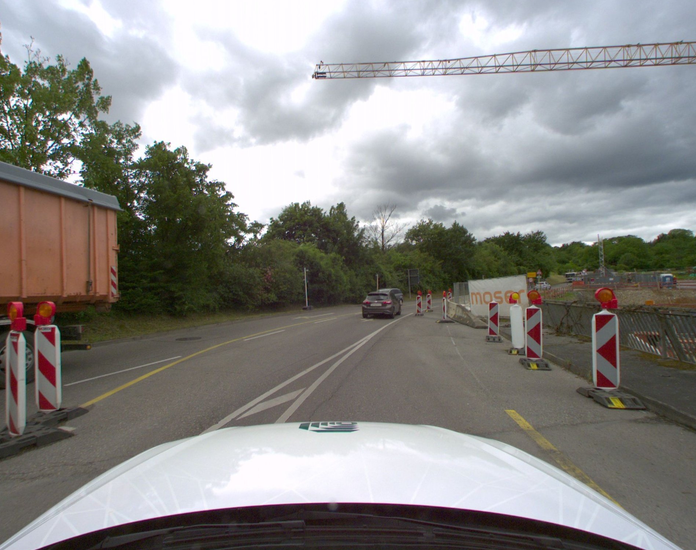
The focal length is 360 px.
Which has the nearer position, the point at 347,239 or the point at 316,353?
the point at 316,353

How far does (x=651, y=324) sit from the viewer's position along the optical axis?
7632 mm

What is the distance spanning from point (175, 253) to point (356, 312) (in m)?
12.6

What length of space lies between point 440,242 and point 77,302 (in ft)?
175

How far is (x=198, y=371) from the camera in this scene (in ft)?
22.0

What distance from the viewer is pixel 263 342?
11.0 meters

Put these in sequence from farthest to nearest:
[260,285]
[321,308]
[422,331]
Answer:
1. [321,308]
2. [260,285]
3. [422,331]

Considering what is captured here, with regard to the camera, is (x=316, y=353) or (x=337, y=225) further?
(x=337, y=225)

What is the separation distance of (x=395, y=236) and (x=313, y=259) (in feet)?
87.3

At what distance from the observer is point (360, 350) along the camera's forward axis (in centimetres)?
926

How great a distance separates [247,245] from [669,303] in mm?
49790

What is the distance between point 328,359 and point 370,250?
103ft

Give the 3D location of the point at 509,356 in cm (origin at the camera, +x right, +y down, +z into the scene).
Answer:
(355, 179, 808)

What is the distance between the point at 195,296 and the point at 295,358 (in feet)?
36.1

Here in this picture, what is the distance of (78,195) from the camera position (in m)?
7.00

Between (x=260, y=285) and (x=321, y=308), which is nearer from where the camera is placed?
(x=260, y=285)

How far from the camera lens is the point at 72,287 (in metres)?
6.83

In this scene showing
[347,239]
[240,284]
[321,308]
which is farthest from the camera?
[347,239]

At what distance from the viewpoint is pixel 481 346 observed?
391 inches

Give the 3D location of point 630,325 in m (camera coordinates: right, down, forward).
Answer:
(6.20, 1.12, 8.27)

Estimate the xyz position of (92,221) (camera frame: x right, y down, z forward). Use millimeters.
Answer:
(-5560, -1146, 7363)

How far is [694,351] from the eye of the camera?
6707 millimetres

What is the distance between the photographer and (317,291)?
1106 inches
